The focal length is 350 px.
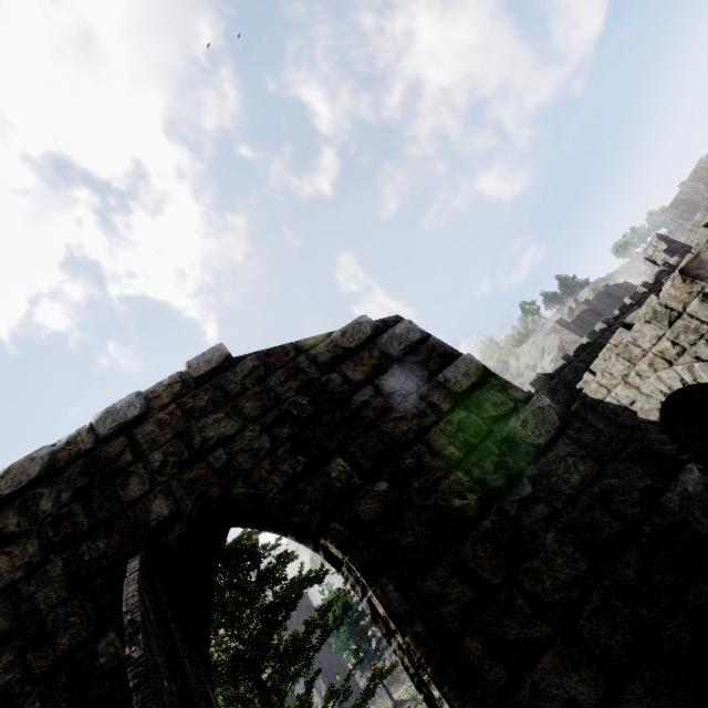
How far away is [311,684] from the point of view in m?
9.51

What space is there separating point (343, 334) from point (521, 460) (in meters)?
2.63

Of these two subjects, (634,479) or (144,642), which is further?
(634,479)

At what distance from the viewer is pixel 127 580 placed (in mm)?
2775

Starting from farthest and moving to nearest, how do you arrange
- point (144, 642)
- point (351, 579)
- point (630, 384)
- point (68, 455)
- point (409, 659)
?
point (630, 384)
point (68, 455)
point (351, 579)
point (409, 659)
point (144, 642)

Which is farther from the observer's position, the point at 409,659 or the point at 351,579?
the point at 351,579

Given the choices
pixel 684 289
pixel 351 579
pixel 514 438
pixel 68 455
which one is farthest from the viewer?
pixel 684 289

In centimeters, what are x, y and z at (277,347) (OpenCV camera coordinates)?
(-107, -8, 493)

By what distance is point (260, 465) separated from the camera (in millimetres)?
3936

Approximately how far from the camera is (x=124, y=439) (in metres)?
4.30

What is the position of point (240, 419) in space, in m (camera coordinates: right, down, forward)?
(-1.38, 0.80, 4.30)

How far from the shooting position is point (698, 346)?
6980 millimetres

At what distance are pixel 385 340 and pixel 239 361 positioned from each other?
202 cm

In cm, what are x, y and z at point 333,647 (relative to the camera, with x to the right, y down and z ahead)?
(-149, 2140, 2580)

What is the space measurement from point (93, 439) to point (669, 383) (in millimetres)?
10674

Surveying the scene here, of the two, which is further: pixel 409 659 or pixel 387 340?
pixel 387 340

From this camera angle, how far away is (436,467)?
373 centimetres

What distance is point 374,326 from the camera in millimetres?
4934

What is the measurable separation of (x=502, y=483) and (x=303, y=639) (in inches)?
274

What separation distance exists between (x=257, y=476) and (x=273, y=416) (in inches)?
28.4

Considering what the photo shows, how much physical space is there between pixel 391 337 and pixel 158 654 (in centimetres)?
374

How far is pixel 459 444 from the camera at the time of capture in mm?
3852

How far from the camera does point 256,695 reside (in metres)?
9.29
